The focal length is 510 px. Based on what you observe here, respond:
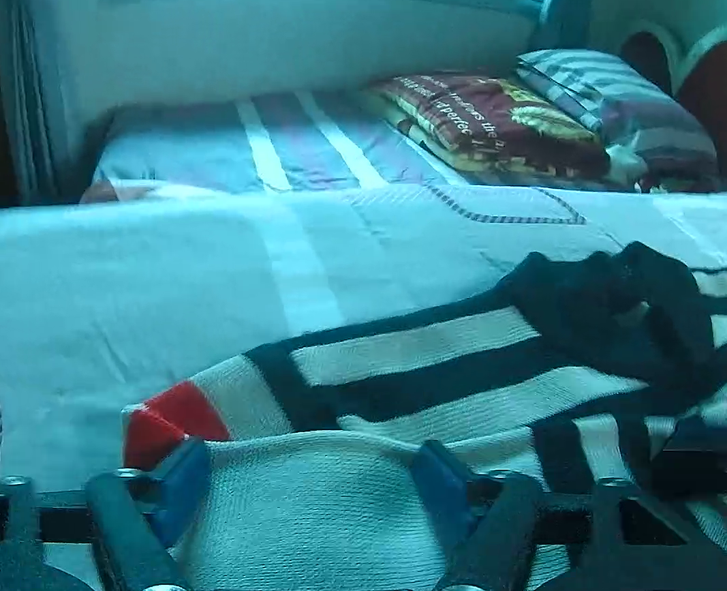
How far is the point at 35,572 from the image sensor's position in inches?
2.13

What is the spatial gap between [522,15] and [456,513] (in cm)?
204.7

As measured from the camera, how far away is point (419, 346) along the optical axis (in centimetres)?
20.1

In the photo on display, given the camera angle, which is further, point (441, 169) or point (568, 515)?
point (441, 169)

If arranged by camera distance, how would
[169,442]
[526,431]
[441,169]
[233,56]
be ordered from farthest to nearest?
[233,56], [441,169], [526,431], [169,442]

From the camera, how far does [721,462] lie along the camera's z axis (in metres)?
0.14

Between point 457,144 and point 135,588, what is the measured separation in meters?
1.15

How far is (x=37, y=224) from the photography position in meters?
0.25

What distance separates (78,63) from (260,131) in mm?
650

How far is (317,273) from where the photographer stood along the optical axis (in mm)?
235

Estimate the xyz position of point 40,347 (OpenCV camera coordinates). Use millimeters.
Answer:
(-131, 19, 177)

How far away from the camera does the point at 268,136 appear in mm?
1231

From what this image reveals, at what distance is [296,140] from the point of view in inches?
48.28

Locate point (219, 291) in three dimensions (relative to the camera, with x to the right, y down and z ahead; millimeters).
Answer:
(-62, -2, 217)

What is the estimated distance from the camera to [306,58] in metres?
1.54

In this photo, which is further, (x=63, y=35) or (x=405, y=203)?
(x=63, y=35)

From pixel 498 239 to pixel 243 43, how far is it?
1.46 m

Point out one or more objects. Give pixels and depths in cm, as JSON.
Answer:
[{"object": "pale bed cover", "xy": [76, 300], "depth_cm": 20.1}, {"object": "striped pillow", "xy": [614, 96], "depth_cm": 128.7}, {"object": "black collar", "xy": [621, 293], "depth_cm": 24.7}, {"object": "cream knit sweater", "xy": [416, 354], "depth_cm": 19.6}, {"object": "folded red blanket", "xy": [491, 123], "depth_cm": 114.9}]
